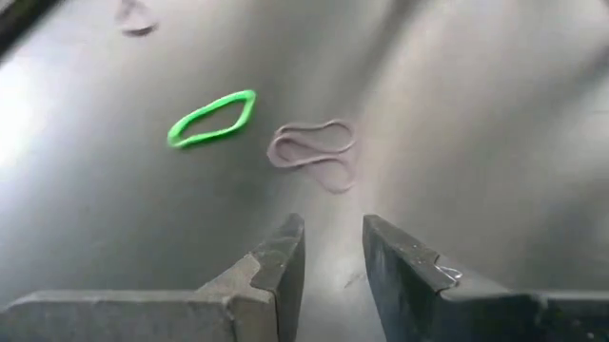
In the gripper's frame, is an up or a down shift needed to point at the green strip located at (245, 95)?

up

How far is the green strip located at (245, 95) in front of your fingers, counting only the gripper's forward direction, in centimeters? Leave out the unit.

18.5

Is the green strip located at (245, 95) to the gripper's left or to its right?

left

